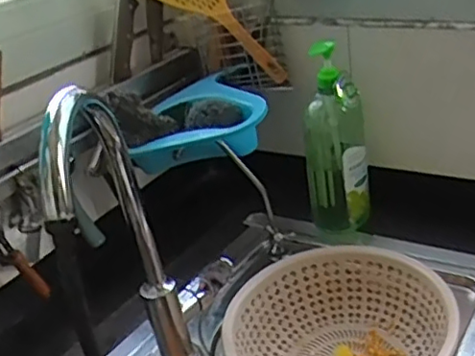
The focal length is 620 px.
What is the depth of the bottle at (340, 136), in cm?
95.3
